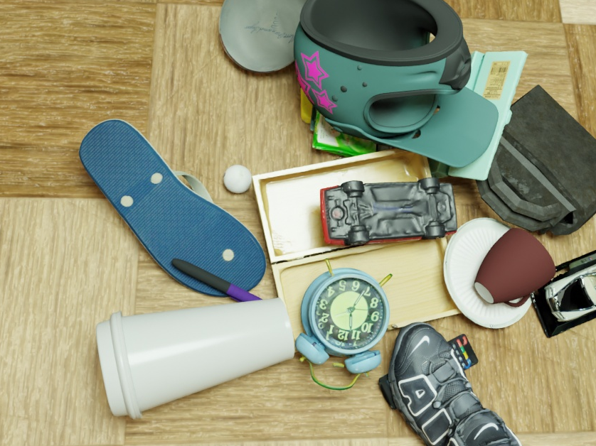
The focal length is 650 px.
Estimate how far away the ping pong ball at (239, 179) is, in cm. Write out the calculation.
Edge pixels: (237, 164), (237, 194)
True size across the line of sight ≈ 4.2 cm
Apparent size = 194 − 164 = 30 px
Depth = focal length × true size ÷ apparent size = 650 × 4.2 ÷ 30 = 91.0 cm
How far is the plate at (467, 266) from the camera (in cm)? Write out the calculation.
Edge pixels: (469, 220), (500, 328)
True size across the line of sight ≈ 15.8 cm
Apparent size = √((500 − 469)² + (328 − 220)²) = 112 px
Depth = focal length × true size ÷ apparent size = 650 × 15.8 ÷ 112 = 91.7 cm
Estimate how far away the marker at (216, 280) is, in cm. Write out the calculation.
Edge pixels: (172, 259), (256, 300)
True size across the line of sight ≈ 12.4 cm
Apparent size = √((256 − 172)² + (300 − 259)²) = 93 px
Depth = focal length × true size ÷ apparent size = 650 × 12.4 ÷ 93 = 86.7 cm
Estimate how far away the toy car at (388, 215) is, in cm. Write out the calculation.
Edge pixels: (320, 215), (455, 204)
True size across the line of sight ≈ 17.9 cm
Apparent size = √((455 − 320)² + (215 − 204)²) = 135 px
Depth = focal length × true size ÷ apparent size = 650 × 17.9 ÷ 135 = 86.2 cm
